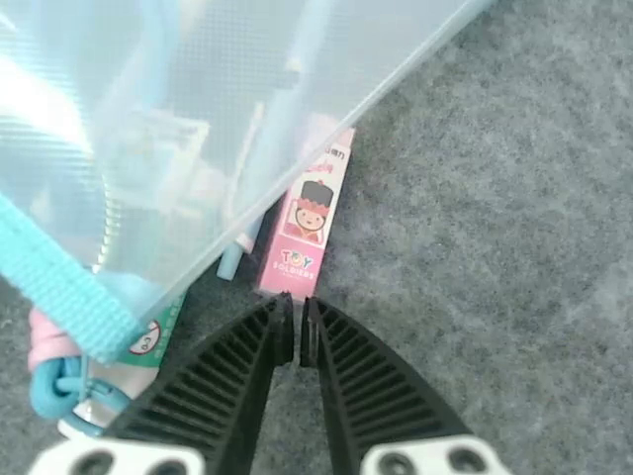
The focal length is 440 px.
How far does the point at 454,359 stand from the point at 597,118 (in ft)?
0.357

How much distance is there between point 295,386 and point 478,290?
0.224 feet

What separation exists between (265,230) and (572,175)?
0.114 m

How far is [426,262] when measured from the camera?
150 mm

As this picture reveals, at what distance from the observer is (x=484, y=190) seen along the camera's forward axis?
0.518 feet

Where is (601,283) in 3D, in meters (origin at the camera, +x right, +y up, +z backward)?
(0.098, -0.016, -0.159)

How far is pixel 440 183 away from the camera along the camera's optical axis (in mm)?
156

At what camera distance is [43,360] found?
4.23 inches

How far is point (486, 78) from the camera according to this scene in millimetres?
166

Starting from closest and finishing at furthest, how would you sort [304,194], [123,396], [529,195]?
[123,396]
[304,194]
[529,195]

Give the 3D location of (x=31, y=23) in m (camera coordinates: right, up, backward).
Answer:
(-0.093, 0.068, -0.139)

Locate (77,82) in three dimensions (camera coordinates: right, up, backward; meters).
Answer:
(-0.077, 0.048, -0.138)

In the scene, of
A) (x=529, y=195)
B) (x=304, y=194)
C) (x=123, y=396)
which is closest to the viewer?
(x=123, y=396)

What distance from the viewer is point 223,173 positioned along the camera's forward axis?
139 millimetres

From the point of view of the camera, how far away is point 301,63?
0.151 meters

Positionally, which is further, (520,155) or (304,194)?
(520,155)

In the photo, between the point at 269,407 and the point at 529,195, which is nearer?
the point at 269,407

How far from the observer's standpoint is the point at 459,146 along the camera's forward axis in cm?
16.0

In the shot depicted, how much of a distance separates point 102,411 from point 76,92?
0.308 ft

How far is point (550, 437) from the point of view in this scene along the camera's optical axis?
0.146m

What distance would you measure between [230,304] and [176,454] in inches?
2.69

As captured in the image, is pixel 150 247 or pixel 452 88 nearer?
pixel 150 247

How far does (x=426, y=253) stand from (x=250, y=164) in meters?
0.065
